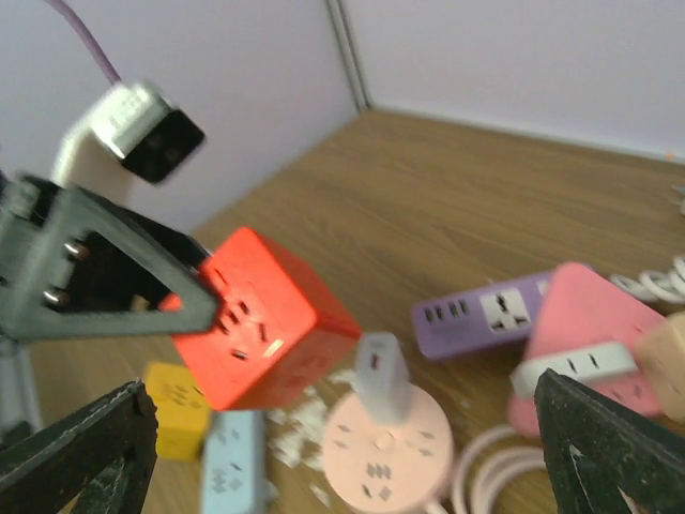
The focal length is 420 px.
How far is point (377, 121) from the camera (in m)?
0.773
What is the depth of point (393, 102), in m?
0.807
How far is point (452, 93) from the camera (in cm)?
68.6
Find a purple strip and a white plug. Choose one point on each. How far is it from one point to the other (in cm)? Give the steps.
Purple strip: at (488, 311), depth: about 35.8 cm
White plug: at (379, 373), depth: about 29.9 cm
Offset in the image plane: about 10.5 cm
Depth offset = 35.8 - 29.9 = 5.9 cm
Straight-line distance = sqrt(offset in the image plane^2 + depth offset^2) = sqrt(10.5^2 + 5.9^2) = 12.0 cm
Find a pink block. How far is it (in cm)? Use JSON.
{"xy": [582, 316], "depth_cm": 30.8}
